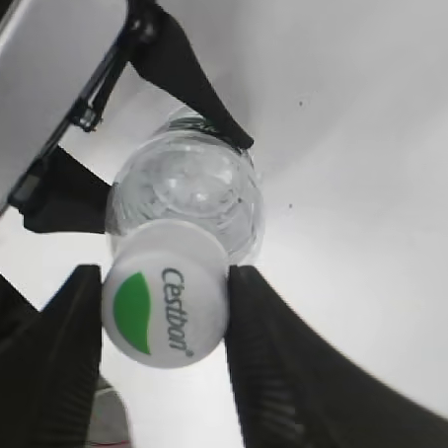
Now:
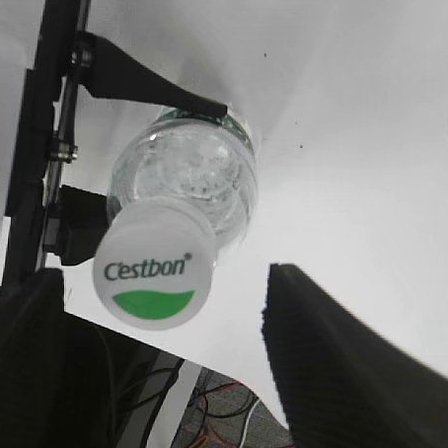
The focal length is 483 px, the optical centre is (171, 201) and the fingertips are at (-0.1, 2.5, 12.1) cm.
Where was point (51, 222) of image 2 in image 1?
[31, 179]
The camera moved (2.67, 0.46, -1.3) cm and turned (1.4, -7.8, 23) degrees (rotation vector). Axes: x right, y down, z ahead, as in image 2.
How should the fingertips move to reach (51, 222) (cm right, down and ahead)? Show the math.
In image 1: (31, 179)
Lens distortion: small
With the camera's turn undone = (31, 179) rotated by (-1.4, 7.8, -23) degrees = (103, 233)
Disparity in x = 103 − 51 = 52 px
Pixels from centre = 103 − 171 = -68 px
Depth = (focal length × move right − pixels from centre × move ahead) ÷ disparity = (483 × 2.67 − (-68) × (-1.3)) ÷ 52 = (1289.61 − 88.4) ÷ 52 = 1201.21 ÷ 52 = 23.1 cm
Right of the camera = (x − centre x) × depth ÷ focal length = (51 − 171) × 23.1 ÷ 483 = -5.7 cm
Down from the camera = (y − centre y) × depth ÷ focal length = (222 − 201) × 23.1 ÷ 483 = 1.0 cm
From the fingertips = (right, down, depth) − fingertips = (-5.7, 1.0, 23.1) − (-0.1, 2.5, 12.1) = (-5.6, -1.5, 11.0) cm
Is that point where the fingertips would close? no
